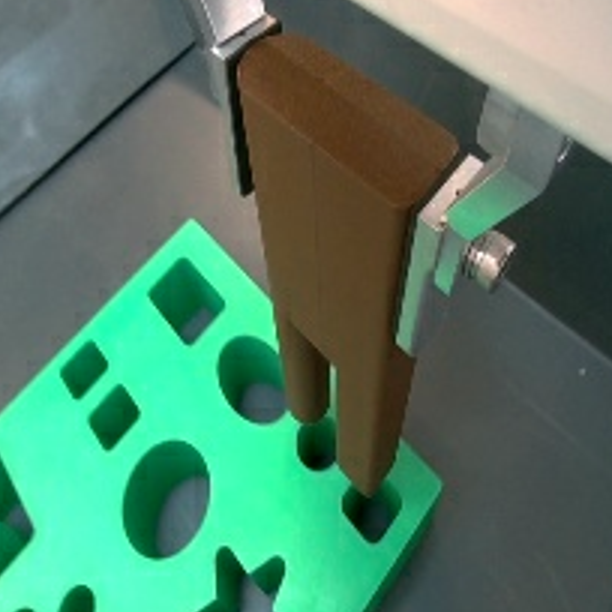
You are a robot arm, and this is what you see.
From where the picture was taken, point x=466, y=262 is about 11 cm away.
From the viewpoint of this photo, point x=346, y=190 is 12 cm away.
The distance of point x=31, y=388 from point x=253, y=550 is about 18 cm.
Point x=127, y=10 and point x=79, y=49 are 6 cm apart.
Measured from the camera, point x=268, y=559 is 25 cm away.
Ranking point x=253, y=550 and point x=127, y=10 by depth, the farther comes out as point x=127, y=10.
